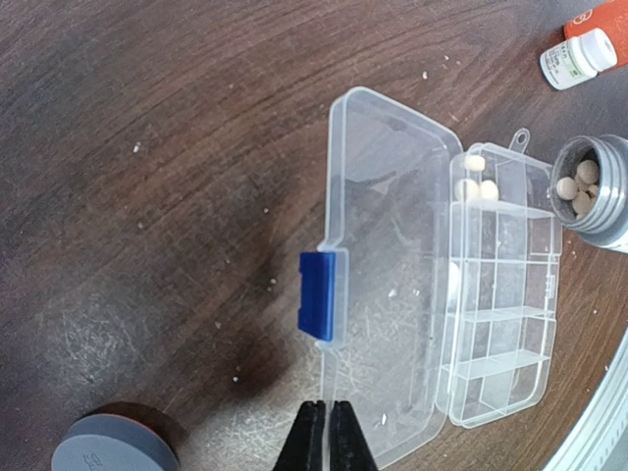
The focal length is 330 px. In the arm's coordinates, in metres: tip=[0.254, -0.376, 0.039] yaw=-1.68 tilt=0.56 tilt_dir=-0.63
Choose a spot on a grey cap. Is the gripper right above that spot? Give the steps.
Grey cap: pixel (103, 442)
Going straight down, the gripper lands at: (303, 384)
Error right in the picture ≈ -0.077 m
Error up in the picture ≈ -0.014 m
Picture right, in the arm's axes = (cos(yaw), sin(yaw)) = (cos(-1.68), sin(-1.68)) = (-0.109, -0.994)
Picture up, in the arm's axes = (-sin(yaw), cos(yaw)) = (0.994, -0.109)
Move = error right × picture right + error up × picture up = -0.077 × (-0.109, -0.994) + (-0.014) × (0.994, -0.109) = (-0.006, 0.078) m
Goal = tip + move = (0.254, -0.376) + (-0.006, 0.078) = (0.248, -0.298) m
Length of the move = √((-0.006)² + 0.078²) = 0.078 m
Lined up (within 0.02 m)? 0.078 ≥ 0.02, so no
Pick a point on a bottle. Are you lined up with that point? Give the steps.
Bottle: pixel (572, 63)
Going straight down, the gripper lands at: (303, 384)
Error right in the picture ≈ 0.161 m
Error up in the picture ≈ 0.171 m
Picture right, in the arm's axes = (cos(yaw), sin(yaw)) = (cos(-1.68), sin(-1.68)) = (-0.109, -0.994)
Picture up, in the arm's axes = (-sin(yaw), cos(yaw)) = (0.994, -0.109)
Move = error right × picture right + error up × picture up = 0.161 × (-0.109, -0.994) + 0.171 × (0.994, -0.109) = (0.152, -0.179) m
Goal = tip + move = (0.254, -0.376) + (0.152, -0.179) = (0.406, -0.555) m
Length of the move = √(0.152² + (-0.179)²) = 0.235 m
Lined up (within 0.02 m)? 0.235 ≥ 0.02, so no
